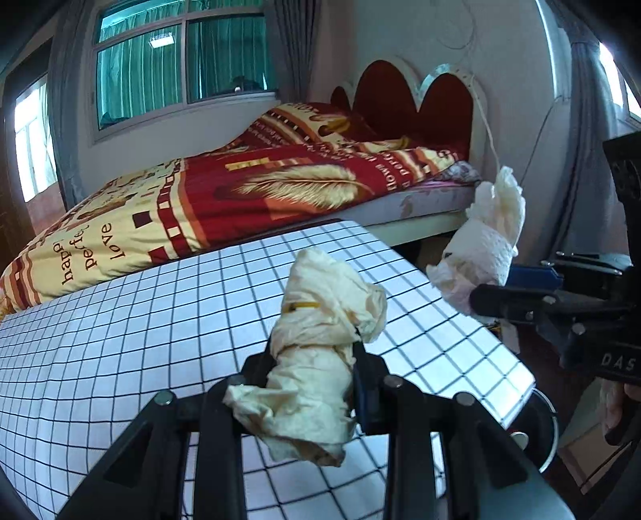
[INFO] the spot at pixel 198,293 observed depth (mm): 374
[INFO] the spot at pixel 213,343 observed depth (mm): 289
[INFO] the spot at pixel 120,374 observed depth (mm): 233
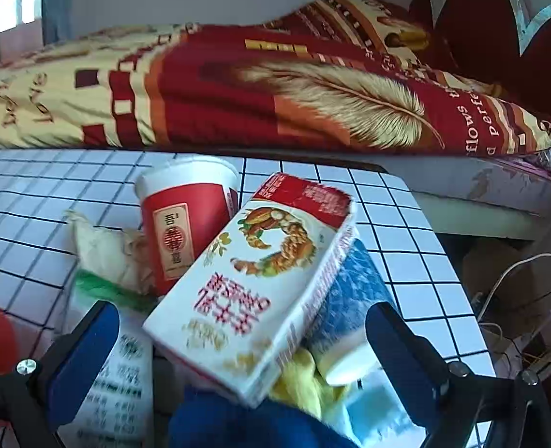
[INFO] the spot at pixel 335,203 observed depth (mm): 145
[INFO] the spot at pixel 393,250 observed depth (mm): 273
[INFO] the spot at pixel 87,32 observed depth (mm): 1333
